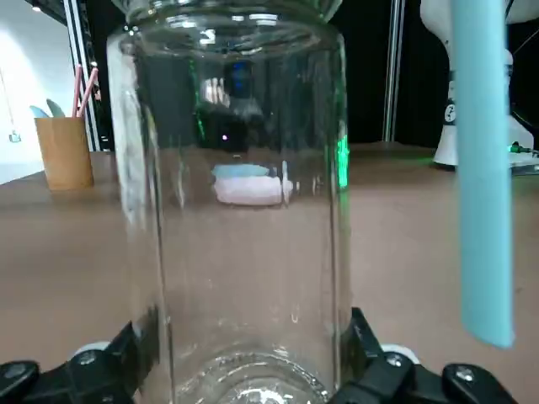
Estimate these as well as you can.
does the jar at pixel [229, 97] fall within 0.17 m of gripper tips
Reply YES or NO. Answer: YES
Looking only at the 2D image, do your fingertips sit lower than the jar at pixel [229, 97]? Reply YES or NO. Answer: YES
